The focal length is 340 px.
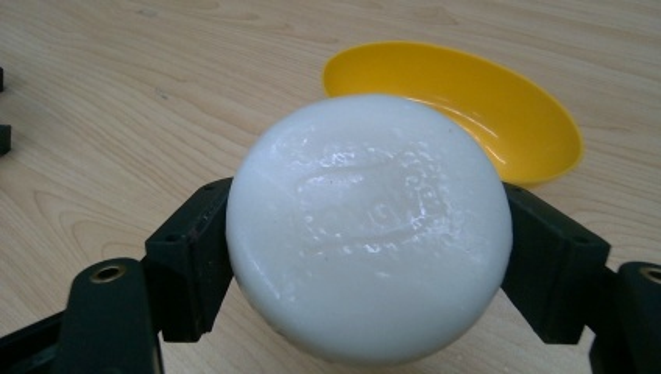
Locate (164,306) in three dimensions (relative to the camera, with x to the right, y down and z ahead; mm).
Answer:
(-34, 24, 69)

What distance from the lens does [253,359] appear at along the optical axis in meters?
0.16

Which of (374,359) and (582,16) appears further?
(582,16)

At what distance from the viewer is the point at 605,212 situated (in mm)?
184

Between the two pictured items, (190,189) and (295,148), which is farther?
(190,189)

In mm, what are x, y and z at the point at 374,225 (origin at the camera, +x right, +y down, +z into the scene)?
(9, 8, 71)

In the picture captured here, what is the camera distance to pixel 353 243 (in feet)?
0.23

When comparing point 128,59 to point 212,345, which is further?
point 128,59

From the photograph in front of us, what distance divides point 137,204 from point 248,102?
0.10 meters

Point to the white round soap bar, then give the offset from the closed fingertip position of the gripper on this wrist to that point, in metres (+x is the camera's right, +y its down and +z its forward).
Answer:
[368, 229], offset (-0.001, 0.002, -0.042)

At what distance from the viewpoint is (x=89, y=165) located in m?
0.23

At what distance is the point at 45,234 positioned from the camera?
0.21m

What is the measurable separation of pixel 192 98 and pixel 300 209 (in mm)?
224

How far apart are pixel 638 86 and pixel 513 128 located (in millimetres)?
131

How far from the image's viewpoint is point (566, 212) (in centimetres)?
18.6

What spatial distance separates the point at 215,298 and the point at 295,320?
2.2 cm

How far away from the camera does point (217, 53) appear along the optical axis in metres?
0.29

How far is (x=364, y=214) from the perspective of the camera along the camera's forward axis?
72 mm
